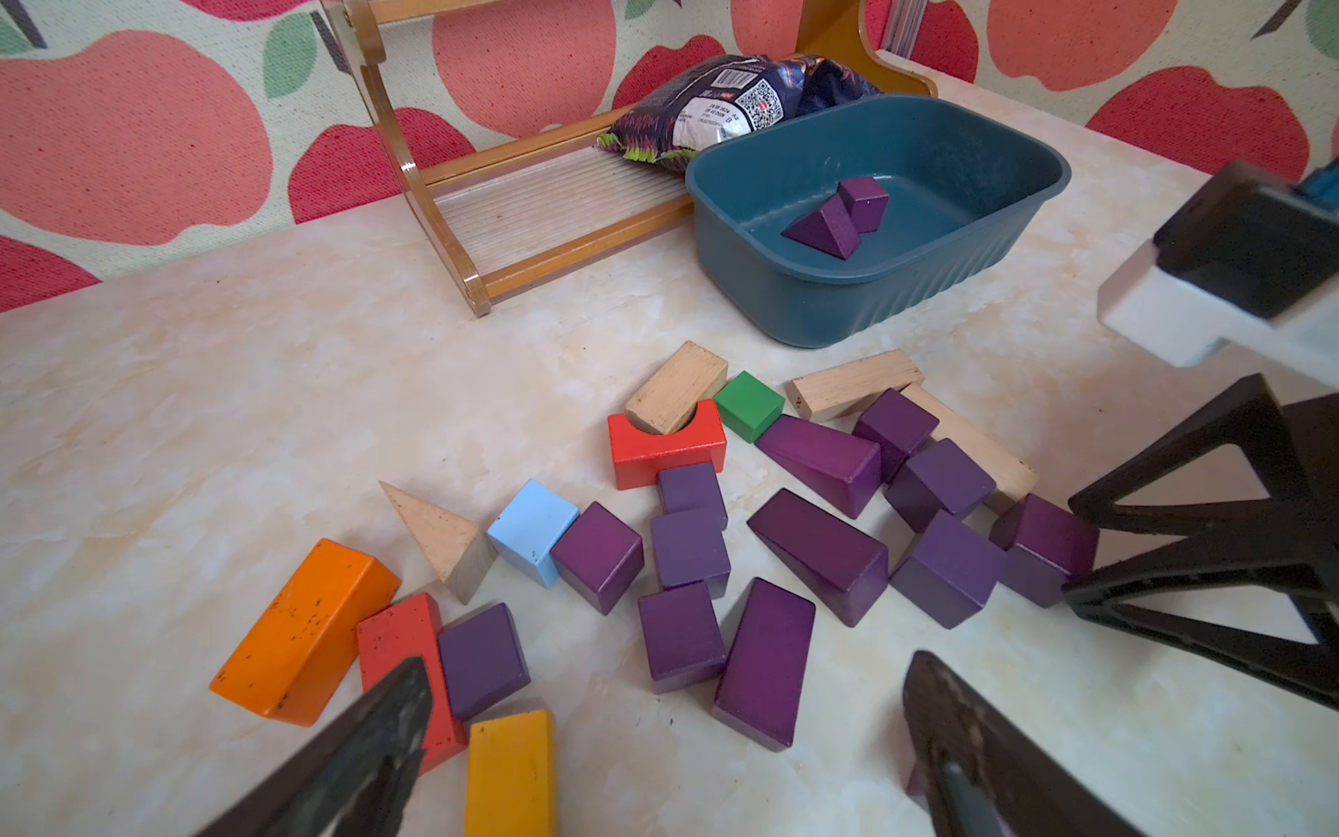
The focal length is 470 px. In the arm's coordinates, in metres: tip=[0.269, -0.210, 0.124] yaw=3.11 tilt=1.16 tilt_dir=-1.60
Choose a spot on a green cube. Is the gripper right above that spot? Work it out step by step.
Green cube: pixel (750, 405)
Spot straight below the gripper: (667, 745)
Error right in the image ≈ 0.049 m
Error up in the image ≈ 0.147 m
Image right, in the arm's axes = (cos(yaw), sin(yaw)) = (cos(3.11), sin(3.11)) = (-1.000, 0.032)
Image up, in the arm's axes = (-sin(yaw), cos(yaw)) = (-0.032, -1.000)
Move = error right × image right + error up × image up = 0.049 × (-1.000, 0.032) + 0.147 × (-0.032, -1.000) = (-0.054, -0.145) m
Target = tip + move = (0.269, -0.210) + (-0.054, -0.145) = (0.215, -0.355) m
Distance to move = √((-0.054)² + (-0.145)²) = 0.155 m
Lined up (within 0.02 m)? 0.155 ≥ 0.02, so no
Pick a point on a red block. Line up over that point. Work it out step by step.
Red block: pixel (397, 635)
Spot straight below the gripper: (667, 745)
Error right in the image ≈ -0.111 m
Error up in the image ≈ 0.035 m
Image right, in the arm's axes = (cos(yaw), sin(yaw)) = (cos(3.11), sin(3.11)) = (-1.000, 0.032)
Image up, in the arm's axes = (-sin(yaw), cos(yaw)) = (-0.032, -1.000)
Move = error right × image right + error up × image up = -0.111 × (-1.000, 0.032) + 0.035 × (-0.032, -1.000) = (0.110, -0.039) m
Target = tip + move = (0.269, -0.210) + (0.110, -0.039) = (0.379, -0.249) m
Distance to move = √(0.110² + (-0.039)²) = 0.117 m
Lined up to begin with (within 0.02 m)? 0.117 ≥ 0.02, so no
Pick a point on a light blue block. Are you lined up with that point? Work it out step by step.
Light blue block: pixel (537, 515)
Spot straight below the gripper: (667, 745)
Error right in the image ≈ -0.056 m
Error up in the image ≈ 0.077 m
Image right, in the arm's axes = (cos(yaw), sin(yaw)) = (cos(3.11), sin(3.11)) = (-1.000, 0.032)
Image up, in the arm's axes = (-sin(yaw), cos(yaw)) = (-0.032, -1.000)
Move = error right × image right + error up × image up = -0.056 × (-1.000, 0.032) + 0.077 × (-0.032, -1.000) = (0.054, -0.079) m
Target = tip + move = (0.269, -0.210) + (0.054, -0.079) = (0.323, -0.289) m
Distance to move = √(0.054² + (-0.079)²) = 0.096 m
Lined up (within 0.02 m)? 0.096 ≥ 0.02, so no
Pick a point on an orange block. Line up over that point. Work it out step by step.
Orange block: pixel (281, 675)
Spot straight below the gripper: (667, 745)
Error right in the image ≈ -0.144 m
Error up in the image ≈ 0.018 m
Image right, in the arm's axes = (cos(yaw), sin(yaw)) = (cos(3.11), sin(3.11)) = (-1.000, 0.032)
Image up, in the arm's axes = (-sin(yaw), cos(yaw)) = (-0.032, -1.000)
Move = error right × image right + error up × image up = -0.144 × (-1.000, 0.032) + 0.018 × (-0.032, -1.000) = (0.143, -0.023) m
Target = tip + move = (0.269, -0.210) + (0.143, -0.023) = (0.412, -0.233) m
Distance to move = √(0.143² + (-0.023)²) = 0.145 m
Lined up to begin with (within 0.02 m)? 0.145 ≥ 0.02, so no
